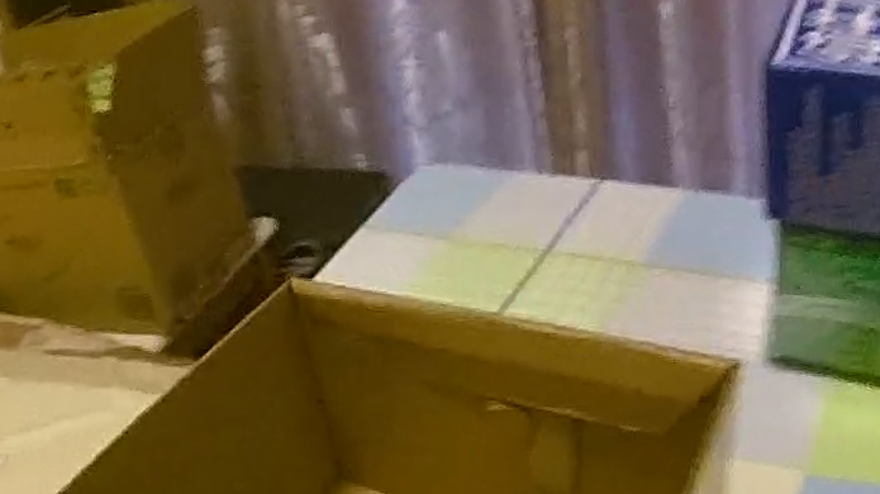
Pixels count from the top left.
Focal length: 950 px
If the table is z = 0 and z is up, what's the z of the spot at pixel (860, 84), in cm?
18.1
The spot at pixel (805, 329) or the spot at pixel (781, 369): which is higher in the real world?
spot at pixel (805, 329)
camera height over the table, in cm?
35.4
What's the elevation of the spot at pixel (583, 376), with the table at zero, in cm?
11.0
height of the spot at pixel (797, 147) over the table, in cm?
14.3
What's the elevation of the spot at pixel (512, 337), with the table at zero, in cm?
12.1
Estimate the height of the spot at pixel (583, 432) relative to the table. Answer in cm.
7.9
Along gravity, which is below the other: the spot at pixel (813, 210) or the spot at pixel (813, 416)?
spot at pixel (813, 416)
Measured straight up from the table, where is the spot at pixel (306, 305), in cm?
11.5
